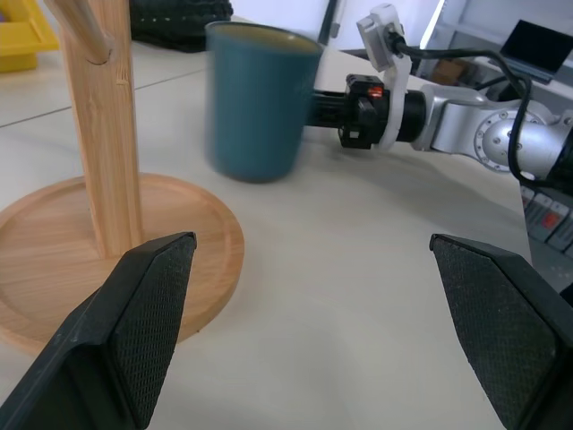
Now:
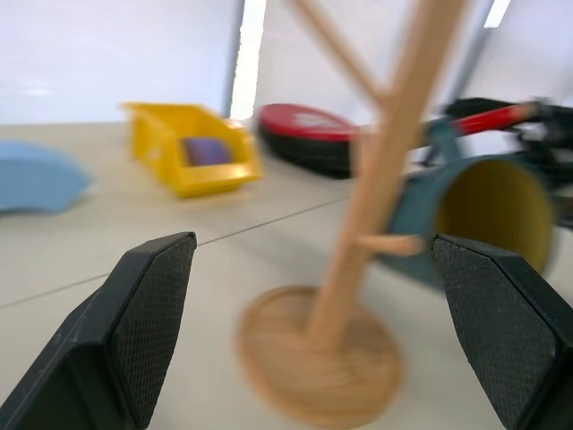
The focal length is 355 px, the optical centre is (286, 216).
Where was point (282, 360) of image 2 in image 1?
[56, 279]
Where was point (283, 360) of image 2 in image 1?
[58, 278]
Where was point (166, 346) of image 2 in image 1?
on the gripper
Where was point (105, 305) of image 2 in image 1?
on the gripper
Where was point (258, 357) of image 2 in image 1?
[13, 284]
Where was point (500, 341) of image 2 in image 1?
on the gripper
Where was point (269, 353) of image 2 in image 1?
[36, 273]
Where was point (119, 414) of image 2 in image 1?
on the gripper
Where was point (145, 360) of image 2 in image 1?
on the gripper
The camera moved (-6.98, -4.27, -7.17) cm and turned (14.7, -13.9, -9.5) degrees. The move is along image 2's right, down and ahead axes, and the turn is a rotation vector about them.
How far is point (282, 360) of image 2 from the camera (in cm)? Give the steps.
In image 1: (56, 279)
Lens distortion: small
Without the rotation = (56, 279) rotated by (-14.7, 13.9, 9.5) degrees = (140, 334)
Parallax in x = 140 − 282 = -142 px
Pixels from centre = 140 − 286 = -146 px
Depth = (focal length × move right − pixels from centre × move ahead) / parallax = (355 × (-6.98) − (-146) × (-7.17)) / (-142) = (-2477.9 − 1046.82) / (-142) = -3524.72 / (-142) = 24.8 cm
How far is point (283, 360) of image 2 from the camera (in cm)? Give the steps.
In image 1: (58, 278)
Lens distortion: small
Without the rotation = (58, 278) rotated by (-14.7, 13.9, 9.5) degrees = (141, 334)
Parallax in x = 141 − 283 = -142 px
Pixels from centre = 141 − 286 = -145 px
Depth = (focal length × move right − pixels from centre × move ahead) / parallax = (355 × (-6.98) − (-145) × (-7.17)) / (-142) = (-2477.9 − 1039.65) / (-142) = -3517.55 / (-142) = 24.8 cm
